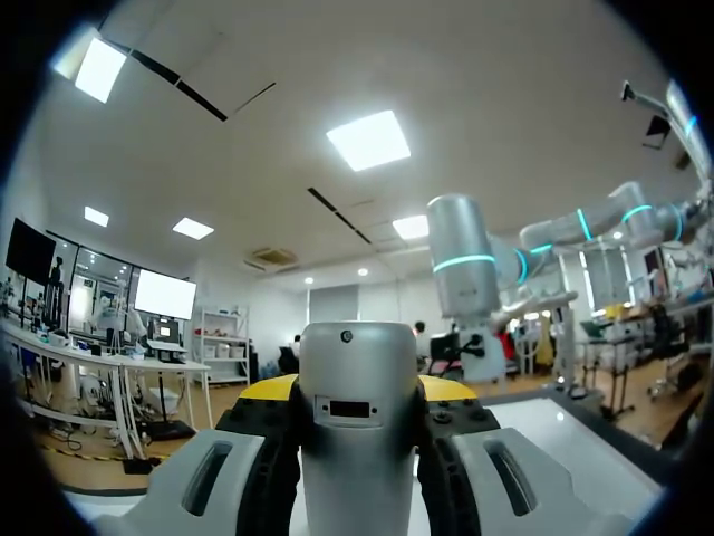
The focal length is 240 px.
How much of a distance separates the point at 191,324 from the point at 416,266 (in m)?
4.762

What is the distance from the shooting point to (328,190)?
8.502ft

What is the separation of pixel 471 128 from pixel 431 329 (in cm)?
395.3

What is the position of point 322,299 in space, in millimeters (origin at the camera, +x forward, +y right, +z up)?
(5750, -977, -574)

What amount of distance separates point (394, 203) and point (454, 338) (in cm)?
279.5

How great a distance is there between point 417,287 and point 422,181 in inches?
116.99

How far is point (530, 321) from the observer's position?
13.012 ft

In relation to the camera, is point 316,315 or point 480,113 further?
point 316,315

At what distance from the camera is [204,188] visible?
7.279 ft

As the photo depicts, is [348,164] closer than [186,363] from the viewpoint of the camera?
No

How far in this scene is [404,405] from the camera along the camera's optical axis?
7.9cm

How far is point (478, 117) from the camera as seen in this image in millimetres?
1535

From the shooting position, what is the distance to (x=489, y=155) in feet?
6.456

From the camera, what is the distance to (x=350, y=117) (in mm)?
1638

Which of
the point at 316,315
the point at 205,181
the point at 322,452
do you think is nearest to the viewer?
the point at 322,452

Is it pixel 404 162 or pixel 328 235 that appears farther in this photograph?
pixel 328 235

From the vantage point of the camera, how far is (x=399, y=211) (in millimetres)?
3085

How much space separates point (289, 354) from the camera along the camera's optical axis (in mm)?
5088

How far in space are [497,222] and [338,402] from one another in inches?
155.54

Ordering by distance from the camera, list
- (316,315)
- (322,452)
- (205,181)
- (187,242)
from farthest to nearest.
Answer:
(316,315) > (187,242) > (205,181) > (322,452)

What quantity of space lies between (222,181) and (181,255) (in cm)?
278.0

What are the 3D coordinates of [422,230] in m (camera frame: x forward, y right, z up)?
(3.552, 0.925, 0.713)

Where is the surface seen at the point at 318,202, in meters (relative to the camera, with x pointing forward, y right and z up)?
(2.822, -0.552, 0.922)
